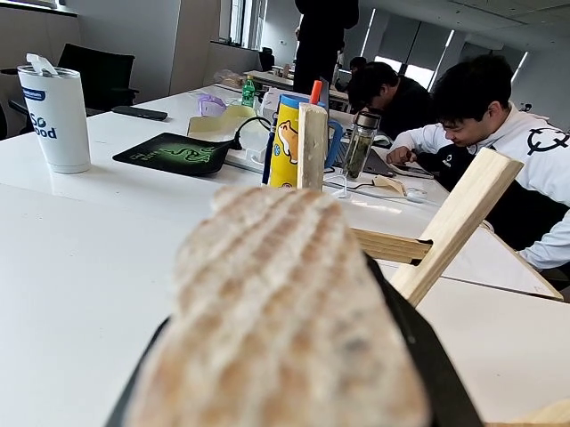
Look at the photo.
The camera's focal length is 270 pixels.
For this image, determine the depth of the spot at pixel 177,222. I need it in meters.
about 0.442m
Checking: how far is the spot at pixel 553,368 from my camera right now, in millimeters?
about 334mm
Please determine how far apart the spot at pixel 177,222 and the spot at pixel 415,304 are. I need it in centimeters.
about 36.7cm
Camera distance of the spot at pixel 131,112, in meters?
about 0.890m
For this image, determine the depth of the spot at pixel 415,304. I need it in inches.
about 9.8in
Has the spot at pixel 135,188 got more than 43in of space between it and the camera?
nope
